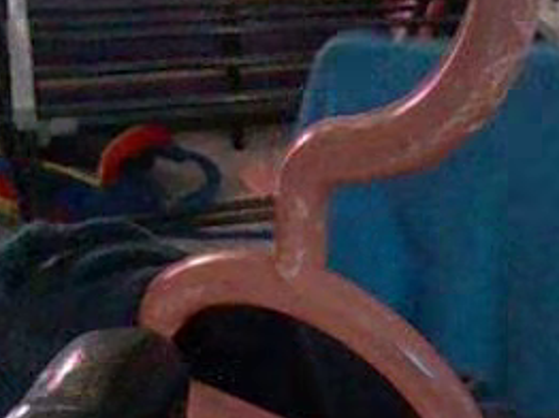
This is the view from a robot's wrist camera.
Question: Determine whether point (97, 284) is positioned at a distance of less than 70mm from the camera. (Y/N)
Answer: N

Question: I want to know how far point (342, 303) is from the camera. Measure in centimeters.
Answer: Somewhere near 13.1cm.

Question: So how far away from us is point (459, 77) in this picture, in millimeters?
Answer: 109mm.

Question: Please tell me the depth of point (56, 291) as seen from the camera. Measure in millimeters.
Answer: Close to 157mm.

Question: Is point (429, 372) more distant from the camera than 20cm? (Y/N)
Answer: N

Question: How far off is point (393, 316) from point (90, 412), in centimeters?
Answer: Roughly 6.2cm in a straight line.

